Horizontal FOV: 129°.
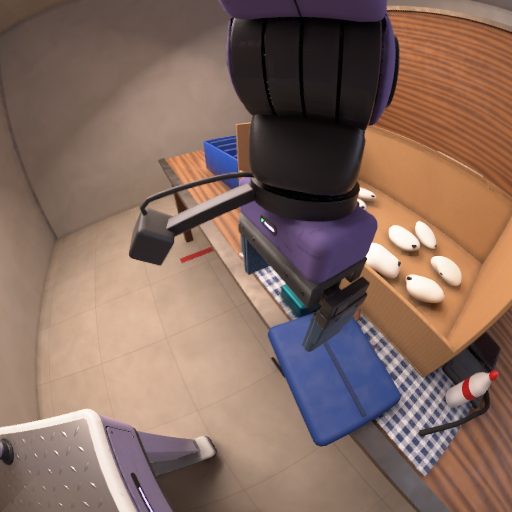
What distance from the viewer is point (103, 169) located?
1.988 m

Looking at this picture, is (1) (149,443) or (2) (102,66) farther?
(2) (102,66)

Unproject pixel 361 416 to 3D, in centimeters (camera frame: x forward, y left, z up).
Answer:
(33.4, -20.8, -31.6)

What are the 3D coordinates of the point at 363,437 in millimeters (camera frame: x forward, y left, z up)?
(319, -218, -369)

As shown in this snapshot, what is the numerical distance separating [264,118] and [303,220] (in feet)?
0.189

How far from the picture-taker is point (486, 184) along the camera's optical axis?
0.535 m

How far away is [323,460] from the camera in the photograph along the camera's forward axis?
0.755 metres

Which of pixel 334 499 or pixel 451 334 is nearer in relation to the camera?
pixel 451 334

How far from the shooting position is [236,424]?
3.028ft

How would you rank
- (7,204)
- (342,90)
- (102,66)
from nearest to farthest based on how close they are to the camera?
1. (342,90)
2. (7,204)
3. (102,66)

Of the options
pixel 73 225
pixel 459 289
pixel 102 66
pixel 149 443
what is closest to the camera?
pixel 149 443

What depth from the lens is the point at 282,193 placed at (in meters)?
0.114

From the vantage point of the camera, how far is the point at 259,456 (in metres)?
0.795

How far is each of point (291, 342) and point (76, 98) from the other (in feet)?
8.871

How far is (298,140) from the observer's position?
9.8 centimetres

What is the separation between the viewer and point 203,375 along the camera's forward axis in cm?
112.2

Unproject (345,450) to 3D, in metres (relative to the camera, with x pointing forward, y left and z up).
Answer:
(0.779, -0.450, -0.979)

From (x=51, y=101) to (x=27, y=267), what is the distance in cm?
163.5

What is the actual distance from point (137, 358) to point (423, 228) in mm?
1646

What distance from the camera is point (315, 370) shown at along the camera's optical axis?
1.373 ft

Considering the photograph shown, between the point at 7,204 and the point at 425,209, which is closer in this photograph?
the point at 425,209

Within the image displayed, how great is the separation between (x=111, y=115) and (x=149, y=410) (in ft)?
8.459

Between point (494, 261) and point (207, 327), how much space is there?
147.9 centimetres
